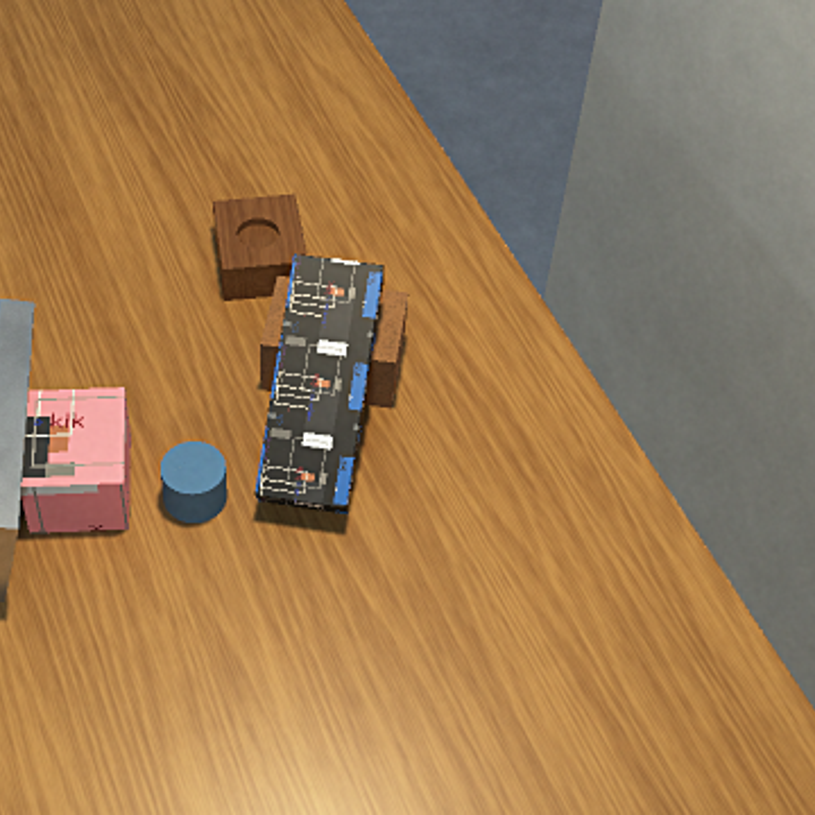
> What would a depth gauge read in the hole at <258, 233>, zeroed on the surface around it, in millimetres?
6 mm
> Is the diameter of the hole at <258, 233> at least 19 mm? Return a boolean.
true
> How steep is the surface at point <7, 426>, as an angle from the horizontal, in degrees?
13 degrees
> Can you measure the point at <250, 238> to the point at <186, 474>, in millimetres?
199 mm
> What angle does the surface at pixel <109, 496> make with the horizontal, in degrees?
90 degrees
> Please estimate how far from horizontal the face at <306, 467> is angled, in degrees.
27 degrees
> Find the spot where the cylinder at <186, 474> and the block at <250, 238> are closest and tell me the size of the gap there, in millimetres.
139 mm
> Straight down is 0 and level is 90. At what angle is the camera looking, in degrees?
39 degrees
